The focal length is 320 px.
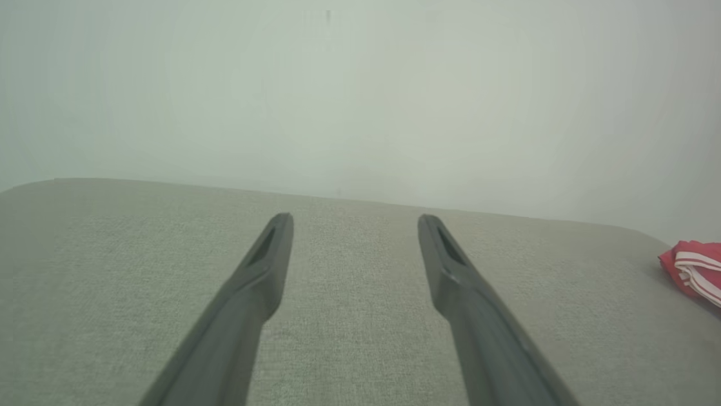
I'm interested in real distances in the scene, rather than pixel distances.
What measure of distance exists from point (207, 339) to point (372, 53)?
56.9 centimetres

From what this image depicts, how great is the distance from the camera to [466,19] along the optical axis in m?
0.554

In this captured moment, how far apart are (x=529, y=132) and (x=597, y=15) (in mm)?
234

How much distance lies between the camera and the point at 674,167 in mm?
791

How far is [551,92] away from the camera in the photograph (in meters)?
0.641

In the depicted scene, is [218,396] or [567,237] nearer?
[218,396]

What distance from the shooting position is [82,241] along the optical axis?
271 mm

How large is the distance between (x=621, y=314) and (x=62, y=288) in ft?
1.704

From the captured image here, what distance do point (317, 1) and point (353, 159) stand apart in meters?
0.274

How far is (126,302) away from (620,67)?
35.17 inches

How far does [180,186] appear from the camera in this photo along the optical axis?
0.415 metres

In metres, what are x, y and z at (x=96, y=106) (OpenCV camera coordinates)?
(-0.448, -0.164, 0.497)

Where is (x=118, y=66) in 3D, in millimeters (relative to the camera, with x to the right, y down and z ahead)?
(-392, -224, 480)

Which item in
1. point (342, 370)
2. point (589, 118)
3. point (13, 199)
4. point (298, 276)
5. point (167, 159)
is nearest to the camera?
point (342, 370)

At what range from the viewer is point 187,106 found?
1.731ft

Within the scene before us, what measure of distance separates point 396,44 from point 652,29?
527 mm

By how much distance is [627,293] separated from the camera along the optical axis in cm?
36.3

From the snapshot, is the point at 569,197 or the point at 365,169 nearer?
the point at 365,169

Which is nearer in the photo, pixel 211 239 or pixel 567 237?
pixel 211 239

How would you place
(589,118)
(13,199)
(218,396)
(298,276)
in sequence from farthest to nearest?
(589,118) > (13,199) > (298,276) > (218,396)

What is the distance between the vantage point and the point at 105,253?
0.262 metres

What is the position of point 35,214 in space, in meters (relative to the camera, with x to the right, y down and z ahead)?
(-0.347, 0.012, 0.300)

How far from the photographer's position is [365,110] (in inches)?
23.21
